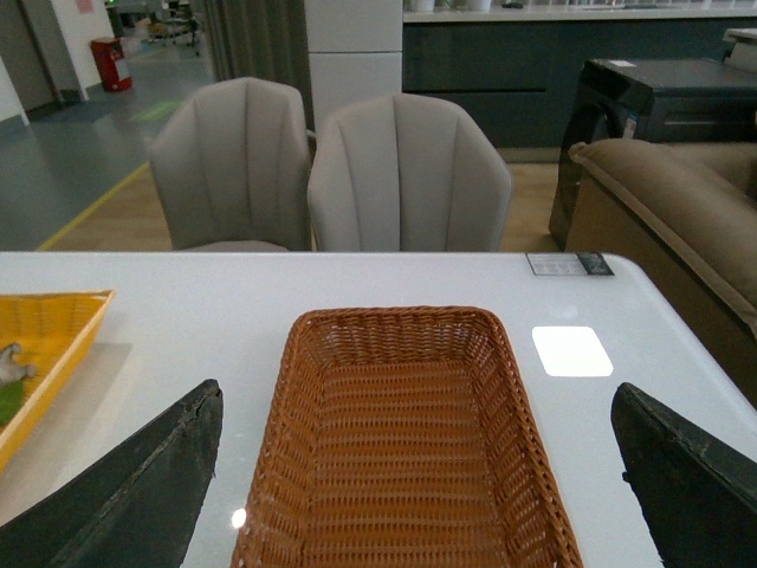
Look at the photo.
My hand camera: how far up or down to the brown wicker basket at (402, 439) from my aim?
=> A correction of 30.5 centimetres down.
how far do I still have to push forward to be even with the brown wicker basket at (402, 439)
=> Approx. 26.4 centimetres.
